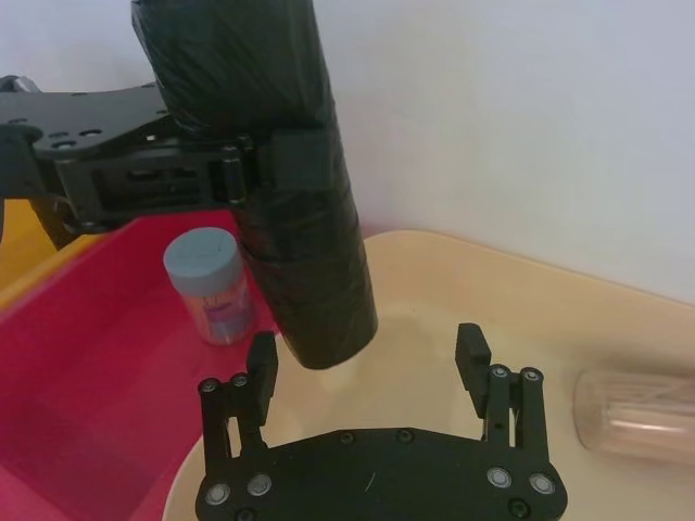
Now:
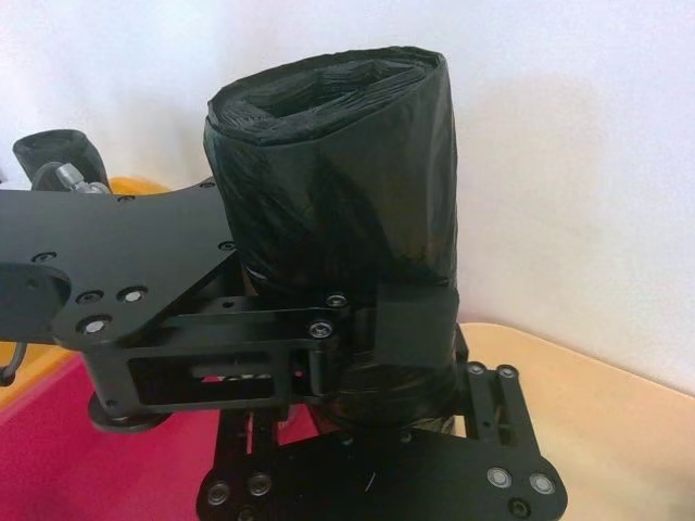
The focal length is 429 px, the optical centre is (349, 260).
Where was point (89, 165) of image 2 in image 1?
hidden
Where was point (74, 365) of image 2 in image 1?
[43, 292]
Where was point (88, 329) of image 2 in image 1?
[60, 147]
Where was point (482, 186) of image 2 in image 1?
[387, 101]
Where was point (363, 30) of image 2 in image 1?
out of view
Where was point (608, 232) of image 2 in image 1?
[486, 128]
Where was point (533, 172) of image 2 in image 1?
[423, 82]
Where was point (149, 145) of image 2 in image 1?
hidden
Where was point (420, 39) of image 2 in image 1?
out of view
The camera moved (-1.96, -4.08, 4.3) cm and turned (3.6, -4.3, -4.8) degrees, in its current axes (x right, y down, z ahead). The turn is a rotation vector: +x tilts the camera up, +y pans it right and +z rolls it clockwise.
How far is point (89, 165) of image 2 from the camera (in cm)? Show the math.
In image 1: hidden, so can't triangulate
Depth by eye ~ 28.8 cm
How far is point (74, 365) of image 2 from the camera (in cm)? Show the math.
In image 1: (43, 292)
Lens distortion: small
Without the rotation = (43, 292) rotated by (-3.6, 4.3, 4.8) degrees = (85, 294)
Shift in y = 294 - 365 = -71 px
Pixels from centre = 294 - 260 = 34 px
Depth = (focal length * move down - pixels from centre * move ahead) / shift = (429 * (-4.08) - 34 * 4.3) / (-71) = (-1750.32 - 146.2) / (-71) = -1896.52 / (-71) = 26.7 cm
